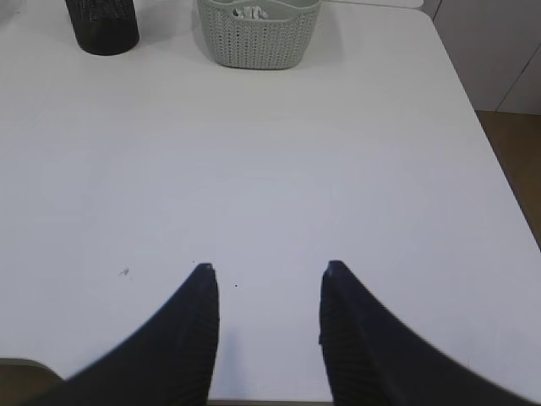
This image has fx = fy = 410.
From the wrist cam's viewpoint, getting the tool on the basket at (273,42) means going up.
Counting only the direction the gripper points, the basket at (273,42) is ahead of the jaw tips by 43.7 centimeters.
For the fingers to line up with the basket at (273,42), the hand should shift 1.5 centimeters to the right.
